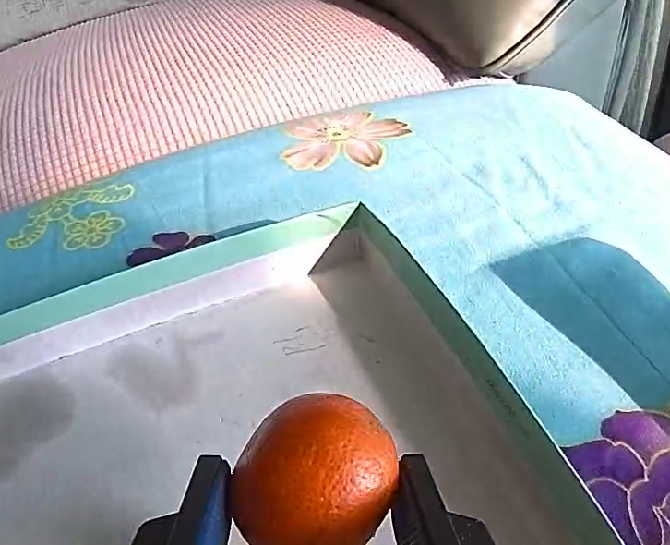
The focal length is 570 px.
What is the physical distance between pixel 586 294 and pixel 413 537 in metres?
0.185

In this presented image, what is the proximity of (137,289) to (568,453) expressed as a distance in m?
0.184

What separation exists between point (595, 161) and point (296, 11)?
1.148ft

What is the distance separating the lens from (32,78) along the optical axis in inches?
18.73

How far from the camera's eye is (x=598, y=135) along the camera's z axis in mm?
352

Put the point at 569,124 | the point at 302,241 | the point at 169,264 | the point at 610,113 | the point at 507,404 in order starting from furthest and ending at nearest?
the point at 610,113
the point at 569,124
the point at 302,241
the point at 169,264
the point at 507,404

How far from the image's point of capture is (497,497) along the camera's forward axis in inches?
6.93

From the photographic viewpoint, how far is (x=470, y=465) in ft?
0.611

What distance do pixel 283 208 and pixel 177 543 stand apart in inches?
9.23

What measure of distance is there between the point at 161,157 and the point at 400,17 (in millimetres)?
305

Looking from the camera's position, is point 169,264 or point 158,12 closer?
point 169,264

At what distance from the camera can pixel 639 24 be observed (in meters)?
0.516

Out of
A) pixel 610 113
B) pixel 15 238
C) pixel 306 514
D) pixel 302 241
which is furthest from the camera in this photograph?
pixel 610 113

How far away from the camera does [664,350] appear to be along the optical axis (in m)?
0.216

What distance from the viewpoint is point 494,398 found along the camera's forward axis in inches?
7.39

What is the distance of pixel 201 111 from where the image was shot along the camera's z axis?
16.23 inches

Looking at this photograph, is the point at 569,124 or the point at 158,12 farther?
the point at 158,12

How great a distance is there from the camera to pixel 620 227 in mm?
278

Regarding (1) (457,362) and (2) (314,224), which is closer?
(1) (457,362)

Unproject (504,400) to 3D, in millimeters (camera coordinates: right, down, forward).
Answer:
(58, 42, 182)

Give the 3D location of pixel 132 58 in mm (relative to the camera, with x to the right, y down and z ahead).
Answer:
(-182, -200, 471)

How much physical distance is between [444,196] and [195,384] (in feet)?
0.548

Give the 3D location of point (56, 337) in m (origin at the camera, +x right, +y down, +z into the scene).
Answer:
(-0.122, 0.027, 0.227)
